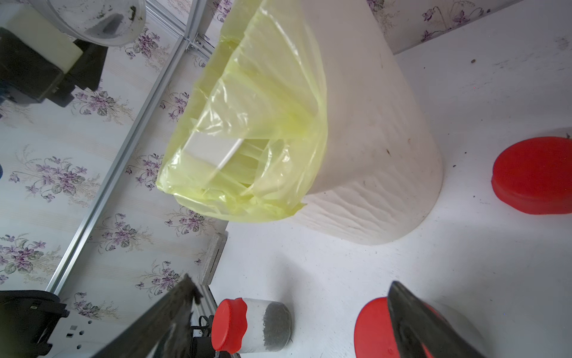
Prompt: Robot, how far forward along the gripper's axis is the yellow bag near (257,100) from your fingertips, in cm? Format: JSON
Response: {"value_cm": 5.1}

Prompt: Relative to the fingertips, is the red lid near (229,322) or the red cap near (374,338) nearer? Format: JSON
Response: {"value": "red cap"}

Prompt: Measure the gap from the fingertips to the jar near (251,323). Use cm. Format: JSON
Response: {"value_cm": 29.0}

Prompt: Is the yellow bag near (257,100) on the gripper's right or left side? Format: JSON
Response: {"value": "left"}

